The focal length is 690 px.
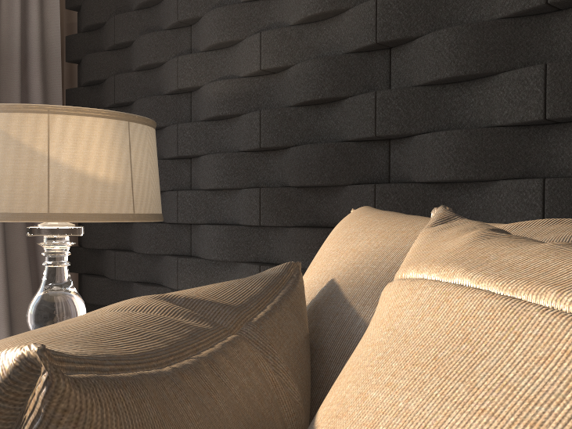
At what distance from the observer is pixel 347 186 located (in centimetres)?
157

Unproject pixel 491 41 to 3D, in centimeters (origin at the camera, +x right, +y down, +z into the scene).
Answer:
(38, -32, 127)

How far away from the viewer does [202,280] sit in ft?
6.63

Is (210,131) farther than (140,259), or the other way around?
(140,259)

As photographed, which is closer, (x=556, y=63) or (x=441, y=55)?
(x=556, y=63)

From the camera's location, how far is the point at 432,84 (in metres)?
1.39

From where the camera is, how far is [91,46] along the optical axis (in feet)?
8.53

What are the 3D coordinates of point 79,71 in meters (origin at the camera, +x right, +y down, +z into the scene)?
(-0.78, -0.54, 2.70)

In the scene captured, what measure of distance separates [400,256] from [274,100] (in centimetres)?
119

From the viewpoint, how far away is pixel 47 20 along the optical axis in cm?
275

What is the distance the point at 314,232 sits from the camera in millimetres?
1619

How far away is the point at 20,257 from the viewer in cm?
260

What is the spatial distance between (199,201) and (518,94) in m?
1.06

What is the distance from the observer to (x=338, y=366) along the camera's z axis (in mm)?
611

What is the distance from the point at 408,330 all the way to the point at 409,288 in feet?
0.16

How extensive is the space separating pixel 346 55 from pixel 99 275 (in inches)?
55.5

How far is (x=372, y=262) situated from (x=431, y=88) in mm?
787

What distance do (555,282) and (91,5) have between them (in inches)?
97.7

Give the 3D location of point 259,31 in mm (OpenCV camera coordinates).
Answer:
(-68, -482, 1842)

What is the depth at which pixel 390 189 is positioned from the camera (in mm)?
1447

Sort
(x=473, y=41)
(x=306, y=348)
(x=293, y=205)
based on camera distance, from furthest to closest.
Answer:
(x=293, y=205) > (x=473, y=41) > (x=306, y=348)

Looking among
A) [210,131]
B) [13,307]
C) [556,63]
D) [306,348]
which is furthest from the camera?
[13,307]

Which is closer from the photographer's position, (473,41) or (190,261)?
(473,41)
